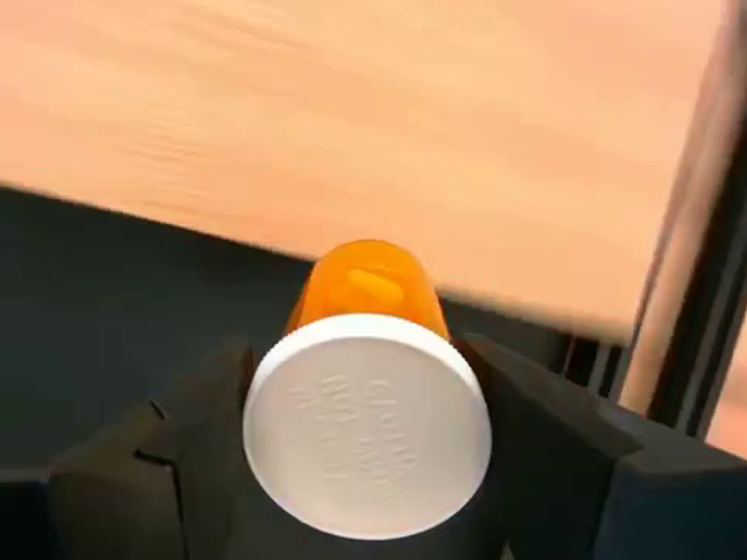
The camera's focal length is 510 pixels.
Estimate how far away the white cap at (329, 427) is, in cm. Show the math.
Actual size: about 4.2 cm
Edge pixels: (243, 427), (489, 427)
Size in the image = 489 - 243 = 246 px
Depth = focal length * actual size / size in the image = 510 * 4.2 / 246 = 8.7 cm
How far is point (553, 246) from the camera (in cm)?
22.2
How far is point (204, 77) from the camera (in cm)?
20.3
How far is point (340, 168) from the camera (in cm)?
21.2
